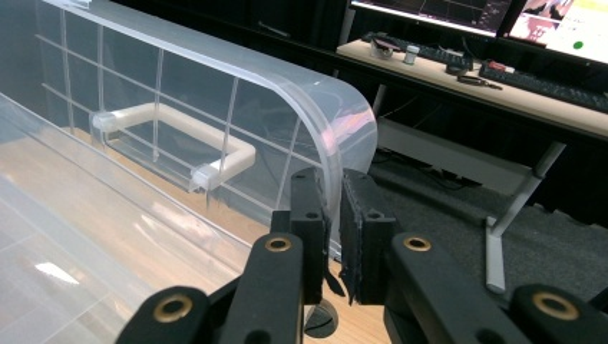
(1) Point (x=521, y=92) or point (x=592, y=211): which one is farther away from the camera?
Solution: point (x=592, y=211)
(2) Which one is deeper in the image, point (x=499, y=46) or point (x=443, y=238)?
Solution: point (x=443, y=238)
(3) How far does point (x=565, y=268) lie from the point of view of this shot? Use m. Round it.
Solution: 1.4
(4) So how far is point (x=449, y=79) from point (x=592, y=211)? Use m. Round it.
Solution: 1.4
